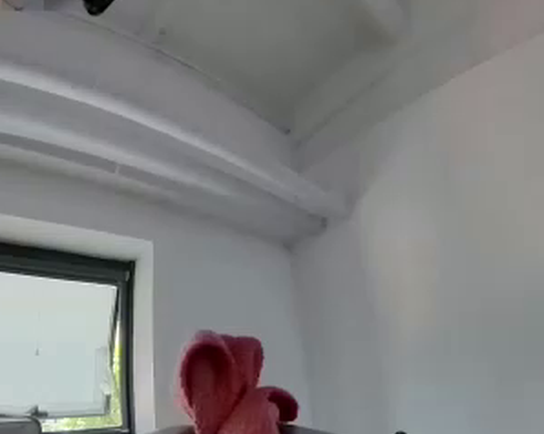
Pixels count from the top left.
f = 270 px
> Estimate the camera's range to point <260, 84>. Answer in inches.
84.4in
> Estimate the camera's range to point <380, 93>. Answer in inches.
67.4in
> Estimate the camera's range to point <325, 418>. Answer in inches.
53.3in
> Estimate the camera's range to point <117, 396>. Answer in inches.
41.1in
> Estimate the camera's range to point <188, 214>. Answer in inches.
58.2in
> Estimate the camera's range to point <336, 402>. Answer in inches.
52.8in
